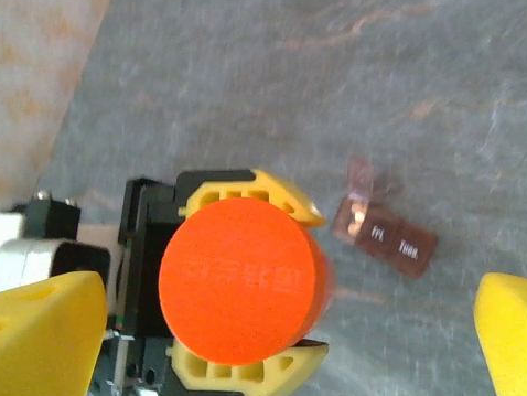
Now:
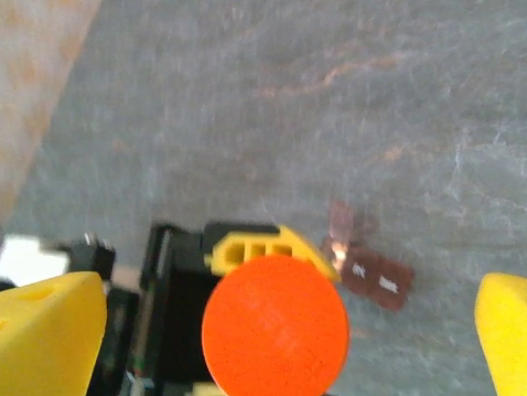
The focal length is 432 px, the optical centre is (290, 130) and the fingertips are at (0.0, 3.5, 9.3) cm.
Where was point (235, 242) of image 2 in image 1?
[209, 190]
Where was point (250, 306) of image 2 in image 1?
[208, 256]
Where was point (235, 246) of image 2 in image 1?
[209, 195]
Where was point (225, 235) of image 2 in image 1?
[200, 184]
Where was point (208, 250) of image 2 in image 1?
[183, 201]
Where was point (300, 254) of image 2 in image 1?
[277, 199]
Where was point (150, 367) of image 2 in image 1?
[131, 323]
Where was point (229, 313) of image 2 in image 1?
[184, 263]
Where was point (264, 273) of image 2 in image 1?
[222, 217]
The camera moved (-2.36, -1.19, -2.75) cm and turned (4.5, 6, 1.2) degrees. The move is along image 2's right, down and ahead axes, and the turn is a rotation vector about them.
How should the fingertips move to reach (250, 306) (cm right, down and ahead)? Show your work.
Match in image 1: (208, 256)
Lens distortion: small
With the camera's turn undone = (208, 256) rotated by (-4.5, -6, -1.2) degrees = (160, 300)
Parallax in x = 160 - 250 = -90 px
Pixels from centre = 160 - 290 = -130 px
Depth = (focal length * move right - pixels from centre * move ahead) / parallax = (432 * (-2.36) - (-130) * (-2.75)) / (-90) = (-1019.52 - 357.5) / (-90) = -1377.02 / (-90) = 15.3 cm
Right of the camera = (x - centre x) * depth / focal length = (250 - 290) * 15.3 / 432 = -1.4 cm
Down from the camera = (y - centre y) * depth / focal length = (306 - 130) * 15.3 / 432 = 6.2 cm
Offset = (right, down, depth) - fingertips = (-1.4, 6.2, 15.3) - (0.0, 3.5, 9.3) = (-1.4, 2.7, 6.0) cm
Would closing now pinch that exact spot? no
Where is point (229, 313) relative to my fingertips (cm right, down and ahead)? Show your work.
Match in image 1: (184, 263)
Lens distortion: small
With the camera's turn undone = (184, 263) rotated by (-4.5, -6, -1.2) degrees = (134, 309)
Parallax in x = 134 - 229 = -95 px
Pixels from centre = 134 - 290 = -156 px
Depth = (focal length * move right - pixels from centre * move ahead) / parallax = (432 * (-2.36) - (-156) * (-2.75)) / (-95) = (-1019.52 - 429) / (-95) = -1448.52 / (-95) = 15.2 cm
Right of the camera = (x - centre x) * depth / focal length = (229 - 290) * 15.2 / 432 = -2.1 cm
Down from the camera = (y - centre y) * depth / focal length = (313 - 130) * 15.2 / 432 = 6.4 cm
Offset = (right, down, depth) - fingertips = (-2.1, 6.4, 15.2) - (0.0, 3.5, 9.3) = (-2.1, 2.9, 5.9) cm
Would closing now pinch that exact spot? no
